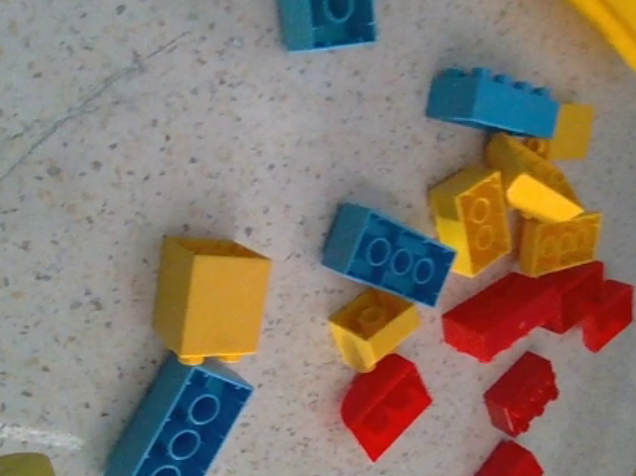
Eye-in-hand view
1. A guess about which side of the yellow lego at (211,279) the long blue lego at (481,100) is on turned out incorrect. Which side was guessed, right or left?
Left.
2. If a card slides sideways across the lens and the long blue lego at (481,100) is still visible after the blue brick at (170,444) is hidden, which side did the card come from, left or right?
Left.
3. If the image were mirrored left to right before planning, on which side, left or right, would the yellow lego at (211,279) appear?
Right.
4. If the image is revealed gradually from the bottom up, which of the yellow lego at (211,279) or the blue brick at (170,444) appears first?
The blue brick.
5. If the items were listed from top to bottom as they appear in the image, would the yellow lego at (211,279) come before the blue brick at (170,444)?
Yes.
